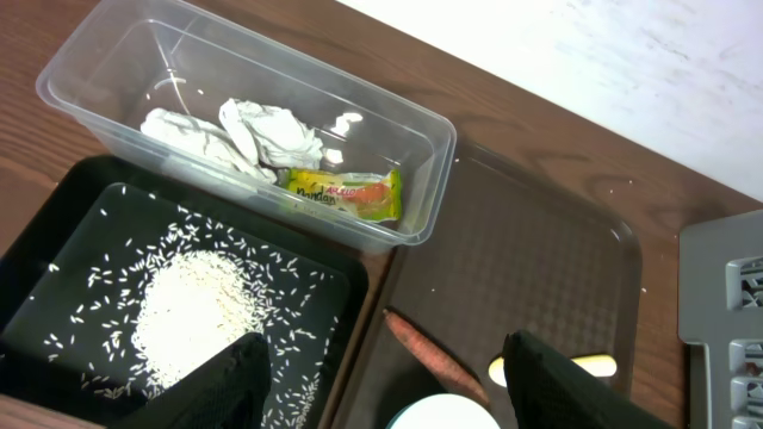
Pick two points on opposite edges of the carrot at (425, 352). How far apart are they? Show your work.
True size ≈ 13.4 cm
Opposite edges: (382, 314), (487, 408)
Size in pixels = sqrt((487 - 382)^2 + (408 - 314)^2) = 141 px
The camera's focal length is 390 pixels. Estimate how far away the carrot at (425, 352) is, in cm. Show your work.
Distance from the camera = focal length * true size / size in pixels = 390 * 13.4 / 141 = 37.1 cm
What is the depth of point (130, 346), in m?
0.323
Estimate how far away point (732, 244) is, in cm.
47.1
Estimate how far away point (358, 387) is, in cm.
36.3
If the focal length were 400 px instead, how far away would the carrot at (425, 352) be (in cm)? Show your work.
Distance from the camera = focal length * true size / size in pixels = 400 * 13.4 / 141 = 38.0 cm
